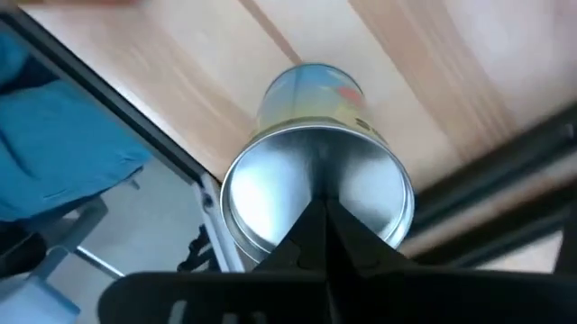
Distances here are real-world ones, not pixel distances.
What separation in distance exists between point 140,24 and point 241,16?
5.9 centimetres

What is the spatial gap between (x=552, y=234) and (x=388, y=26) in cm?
16.2

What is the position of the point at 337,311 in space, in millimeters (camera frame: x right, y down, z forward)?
(12, 40, 80)

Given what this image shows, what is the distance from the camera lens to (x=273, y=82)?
6.78 inches

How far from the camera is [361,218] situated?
112 millimetres

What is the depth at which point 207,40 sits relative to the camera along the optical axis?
168mm

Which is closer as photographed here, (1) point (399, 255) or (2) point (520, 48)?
(1) point (399, 255)

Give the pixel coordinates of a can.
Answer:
(315,99)

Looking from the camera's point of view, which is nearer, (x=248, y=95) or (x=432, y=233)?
(x=248, y=95)

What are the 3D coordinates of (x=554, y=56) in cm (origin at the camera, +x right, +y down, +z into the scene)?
(13.9, -5.8, 15.6)

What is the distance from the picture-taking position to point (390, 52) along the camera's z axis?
16.2 cm

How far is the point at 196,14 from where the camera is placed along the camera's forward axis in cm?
16.2

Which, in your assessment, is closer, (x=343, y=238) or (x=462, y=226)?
(x=343, y=238)

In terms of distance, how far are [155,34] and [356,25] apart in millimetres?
114

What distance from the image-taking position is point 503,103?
0.17 metres

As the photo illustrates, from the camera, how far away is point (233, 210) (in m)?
0.12

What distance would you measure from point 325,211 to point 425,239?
14.9cm

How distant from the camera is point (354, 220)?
0.09 meters
